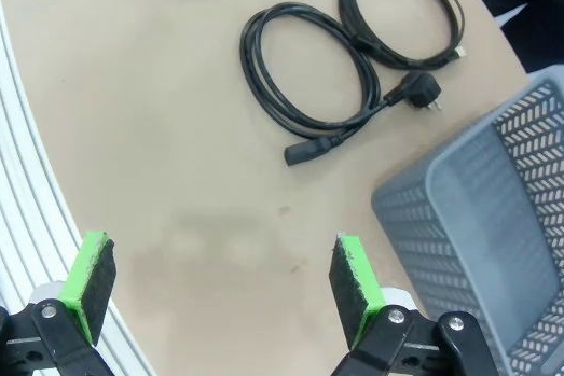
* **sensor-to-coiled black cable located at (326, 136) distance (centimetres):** 39.2
